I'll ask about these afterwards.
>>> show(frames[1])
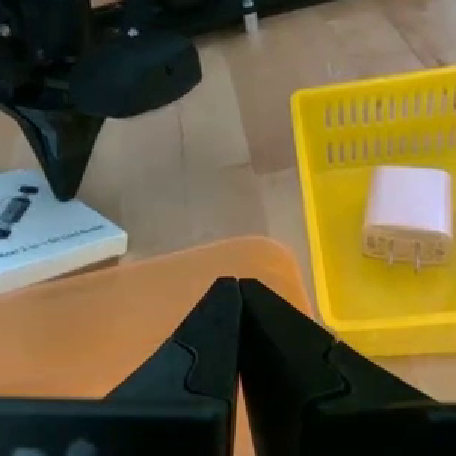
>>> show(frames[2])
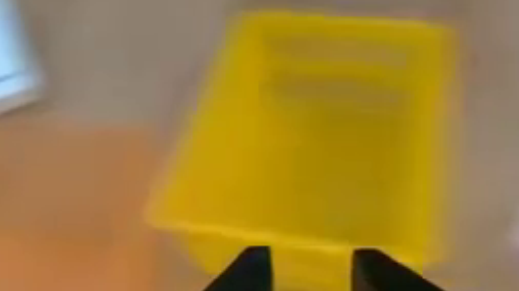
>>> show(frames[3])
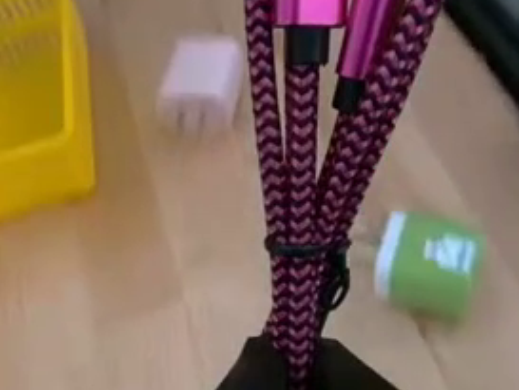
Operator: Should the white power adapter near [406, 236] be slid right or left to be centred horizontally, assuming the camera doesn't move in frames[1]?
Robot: left
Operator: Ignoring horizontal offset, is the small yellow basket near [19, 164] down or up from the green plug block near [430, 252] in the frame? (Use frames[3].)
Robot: up
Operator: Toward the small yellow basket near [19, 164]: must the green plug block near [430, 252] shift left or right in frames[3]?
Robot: left
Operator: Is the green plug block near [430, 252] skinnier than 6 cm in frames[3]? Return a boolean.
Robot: True
